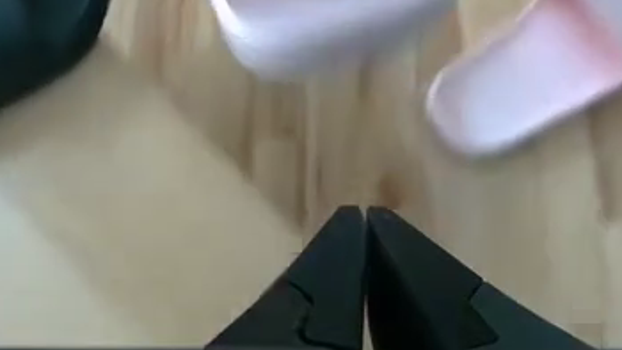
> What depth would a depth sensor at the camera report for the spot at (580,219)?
42.5 centimetres.
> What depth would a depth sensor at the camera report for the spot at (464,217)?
44.1 centimetres.
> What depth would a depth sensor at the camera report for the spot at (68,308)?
31.9 centimetres.
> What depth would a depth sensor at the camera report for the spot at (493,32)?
47.1 centimetres.
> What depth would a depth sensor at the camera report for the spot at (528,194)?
43.6 centimetres.
